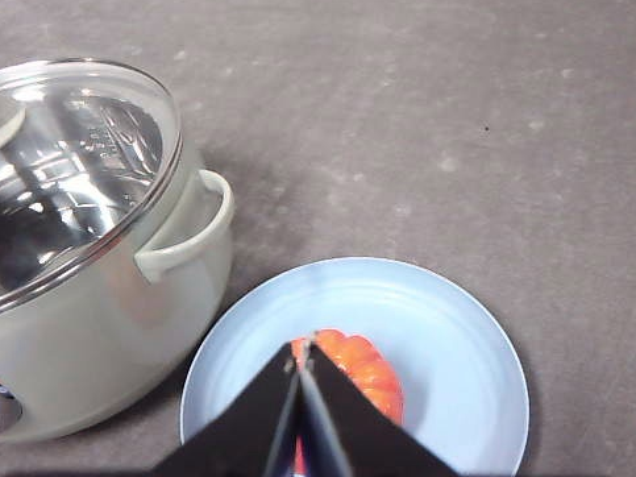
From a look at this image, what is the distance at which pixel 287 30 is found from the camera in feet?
2.303

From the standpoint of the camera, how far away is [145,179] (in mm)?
437

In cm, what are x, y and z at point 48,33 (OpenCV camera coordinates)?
(-36.3, -27.6, 79.5)

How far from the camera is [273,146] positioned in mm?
554

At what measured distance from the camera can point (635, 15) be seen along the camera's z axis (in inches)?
24.07

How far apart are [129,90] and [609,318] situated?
1.146 feet

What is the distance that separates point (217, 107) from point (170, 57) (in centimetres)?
13.6

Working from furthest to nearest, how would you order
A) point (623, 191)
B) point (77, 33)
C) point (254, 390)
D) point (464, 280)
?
point (77, 33), point (623, 191), point (464, 280), point (254, 390)

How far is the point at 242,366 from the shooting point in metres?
0.389

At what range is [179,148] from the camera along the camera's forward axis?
34.6 cm

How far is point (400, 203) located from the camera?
47.9 cm

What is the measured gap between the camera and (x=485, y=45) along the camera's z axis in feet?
2.019

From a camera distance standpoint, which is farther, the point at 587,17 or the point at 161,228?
the point at 587,17

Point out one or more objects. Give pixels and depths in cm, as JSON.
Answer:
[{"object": "blue plate", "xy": [449, 349], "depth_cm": 37.7}, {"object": "pumpkin", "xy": [360, 369], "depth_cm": 31.8}, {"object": "lid", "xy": [26, 187], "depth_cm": 43.7}, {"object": "steamer", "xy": [119, 310], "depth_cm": 31.6}]

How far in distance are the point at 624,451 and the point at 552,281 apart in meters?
0.118

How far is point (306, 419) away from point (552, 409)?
0.281 meters

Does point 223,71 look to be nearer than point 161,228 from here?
No

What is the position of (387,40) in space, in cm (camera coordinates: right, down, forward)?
(7.6, -21.6, 65.3)
